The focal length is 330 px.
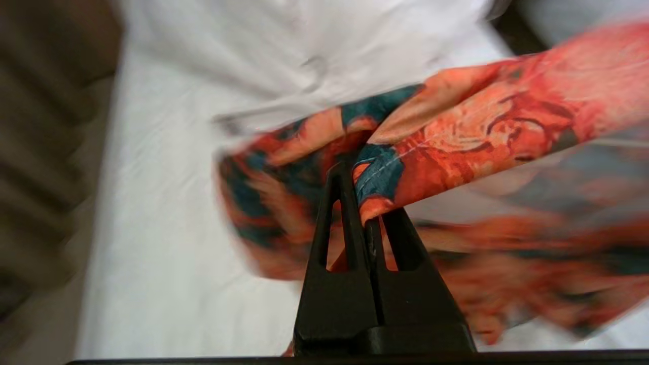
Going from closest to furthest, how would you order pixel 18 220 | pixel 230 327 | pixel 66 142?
pixel 230 327 → pixel 18 220 → pixel 66 142

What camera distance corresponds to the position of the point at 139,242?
0.711 m

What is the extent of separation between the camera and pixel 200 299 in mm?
654

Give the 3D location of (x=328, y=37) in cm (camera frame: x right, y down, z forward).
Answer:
(0.8, -37.7, 82.4)

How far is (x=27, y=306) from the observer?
1217mm

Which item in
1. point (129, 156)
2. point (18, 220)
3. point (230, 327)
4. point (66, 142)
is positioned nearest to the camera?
point (230, 327)

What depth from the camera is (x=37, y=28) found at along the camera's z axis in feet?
4.218

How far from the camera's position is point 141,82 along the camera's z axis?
0.948 m

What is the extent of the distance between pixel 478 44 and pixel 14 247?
1613 mm

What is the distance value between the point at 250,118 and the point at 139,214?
14.12 inches

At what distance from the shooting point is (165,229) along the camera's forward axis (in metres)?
0.728

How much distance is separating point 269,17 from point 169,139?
400 mm

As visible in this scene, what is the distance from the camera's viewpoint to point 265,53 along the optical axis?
85.7cm

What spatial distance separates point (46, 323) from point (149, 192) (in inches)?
34.76

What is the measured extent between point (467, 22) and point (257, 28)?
1.982 feet

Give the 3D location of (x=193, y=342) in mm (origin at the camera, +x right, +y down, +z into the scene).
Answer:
(-247, 289, 613)

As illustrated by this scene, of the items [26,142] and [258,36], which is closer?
[258,36]

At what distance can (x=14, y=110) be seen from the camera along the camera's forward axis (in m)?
1.165

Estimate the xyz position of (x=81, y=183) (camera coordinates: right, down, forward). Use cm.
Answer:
(-109.6, -2.1, 146.6)

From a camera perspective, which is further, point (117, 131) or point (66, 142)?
point (66, 142)

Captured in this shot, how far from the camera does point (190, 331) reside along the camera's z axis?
2.041 ft

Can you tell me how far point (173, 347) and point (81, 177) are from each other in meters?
1.279

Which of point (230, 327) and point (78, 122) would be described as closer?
point (230, 327)
